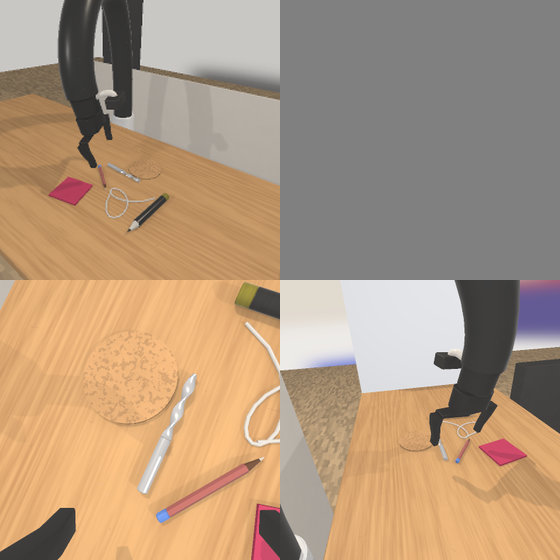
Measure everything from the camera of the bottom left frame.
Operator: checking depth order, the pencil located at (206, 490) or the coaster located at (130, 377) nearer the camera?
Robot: The pencil
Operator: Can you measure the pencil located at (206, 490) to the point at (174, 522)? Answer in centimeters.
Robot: 4.0 centimeters
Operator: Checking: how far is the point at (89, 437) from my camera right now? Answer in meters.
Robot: 0.207 meters
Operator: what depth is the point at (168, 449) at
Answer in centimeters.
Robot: 19.4 centimeters
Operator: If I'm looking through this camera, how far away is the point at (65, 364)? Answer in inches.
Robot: 8.8 inches
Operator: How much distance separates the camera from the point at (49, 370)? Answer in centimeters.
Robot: 22.5 centimeters
